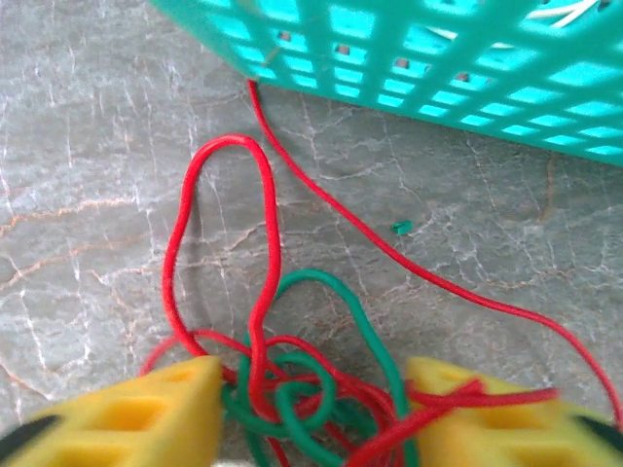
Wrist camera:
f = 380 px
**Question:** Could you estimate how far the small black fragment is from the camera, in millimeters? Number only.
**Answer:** Not in this picture

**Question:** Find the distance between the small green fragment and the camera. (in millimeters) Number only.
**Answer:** 108

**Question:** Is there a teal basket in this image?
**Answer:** Yes

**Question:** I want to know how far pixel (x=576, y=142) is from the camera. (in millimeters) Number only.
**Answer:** 89

